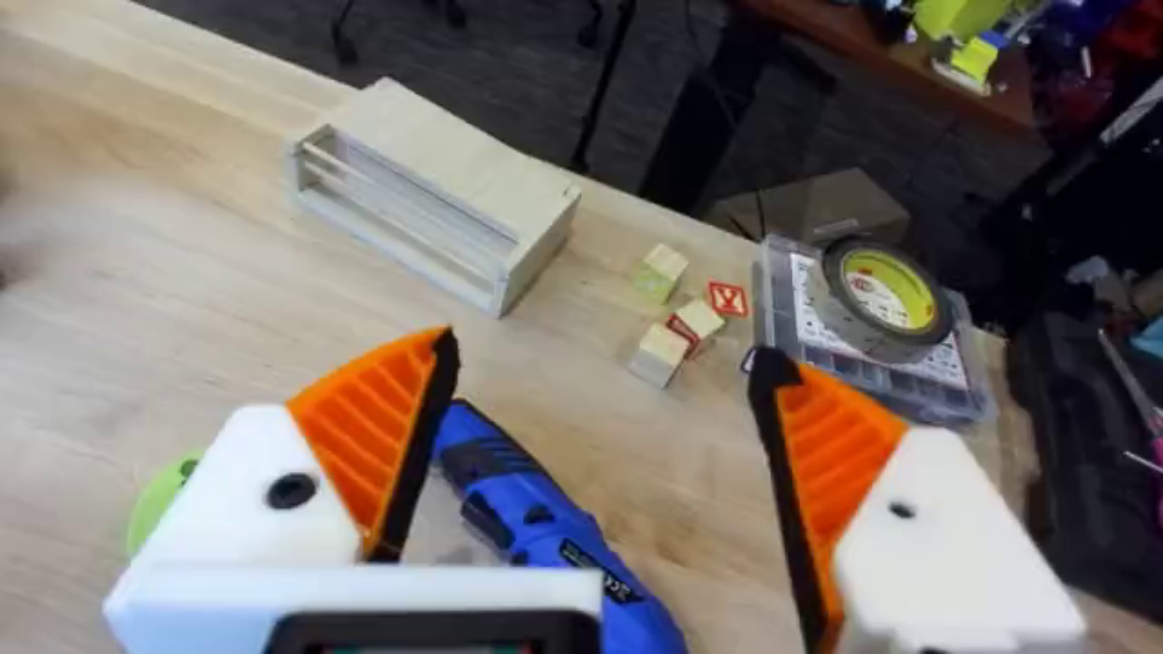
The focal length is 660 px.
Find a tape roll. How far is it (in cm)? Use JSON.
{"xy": [878, 298], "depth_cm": 55.4}
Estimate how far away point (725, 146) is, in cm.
155.9
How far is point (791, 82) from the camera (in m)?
2.687
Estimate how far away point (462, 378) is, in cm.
44.3
